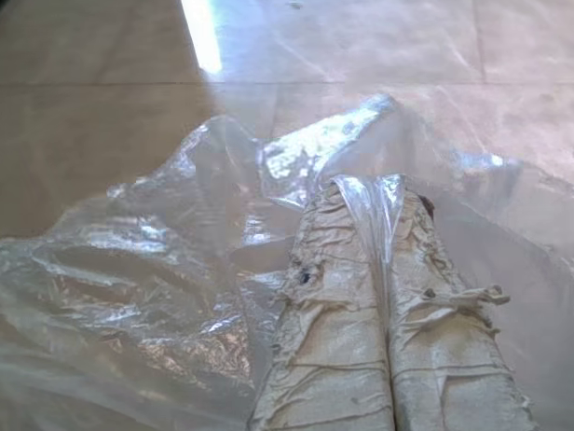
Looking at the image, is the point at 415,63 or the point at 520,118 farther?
the point at 415,63

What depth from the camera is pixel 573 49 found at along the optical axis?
1245mm

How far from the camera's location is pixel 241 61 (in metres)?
1.336

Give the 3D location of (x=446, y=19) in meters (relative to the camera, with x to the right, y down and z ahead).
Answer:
(0.363, -0.444, 1.363)

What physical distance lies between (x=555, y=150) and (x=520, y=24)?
1.339 ft

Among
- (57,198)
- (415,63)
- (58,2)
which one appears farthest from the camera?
(58,2)

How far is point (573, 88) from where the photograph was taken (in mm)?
1167

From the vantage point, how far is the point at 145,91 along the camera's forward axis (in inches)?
50.86

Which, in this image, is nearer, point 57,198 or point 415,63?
point 57,198

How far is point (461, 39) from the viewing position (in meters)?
1.308

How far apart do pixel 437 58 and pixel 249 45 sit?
0.418 meters

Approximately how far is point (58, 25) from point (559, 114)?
3.846 ft

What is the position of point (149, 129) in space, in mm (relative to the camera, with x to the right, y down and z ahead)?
(-270, -169, 1209)

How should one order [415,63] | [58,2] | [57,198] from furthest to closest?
[58,2] → [415,63] → [57,198]

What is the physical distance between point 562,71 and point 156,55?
2.860 ft

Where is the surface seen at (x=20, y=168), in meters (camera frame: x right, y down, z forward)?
(-0.505, -0.089, 1.172)

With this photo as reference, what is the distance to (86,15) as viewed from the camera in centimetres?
153.1

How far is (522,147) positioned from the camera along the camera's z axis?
1.069m

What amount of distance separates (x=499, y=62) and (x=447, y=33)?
0.152m

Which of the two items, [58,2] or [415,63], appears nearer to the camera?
[415,63]

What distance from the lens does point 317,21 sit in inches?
55.47

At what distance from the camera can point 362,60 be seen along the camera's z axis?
1.291 metres

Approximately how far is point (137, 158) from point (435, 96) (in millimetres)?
590
